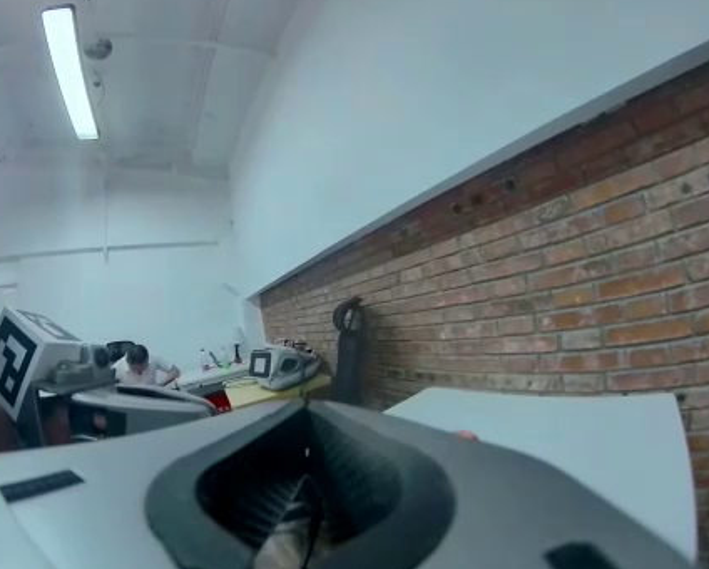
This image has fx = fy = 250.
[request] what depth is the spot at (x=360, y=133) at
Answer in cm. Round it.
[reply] roughly 95 cm
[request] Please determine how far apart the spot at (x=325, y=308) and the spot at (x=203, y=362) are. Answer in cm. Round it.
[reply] roughly 123 cm
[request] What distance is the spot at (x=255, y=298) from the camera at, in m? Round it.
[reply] roughly 2.53 m
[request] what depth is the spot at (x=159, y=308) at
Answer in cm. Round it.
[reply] roughly 198 cm
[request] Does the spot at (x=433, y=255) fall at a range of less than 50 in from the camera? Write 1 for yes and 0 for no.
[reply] 1
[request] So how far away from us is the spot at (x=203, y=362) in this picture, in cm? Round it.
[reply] roughly 185 cm
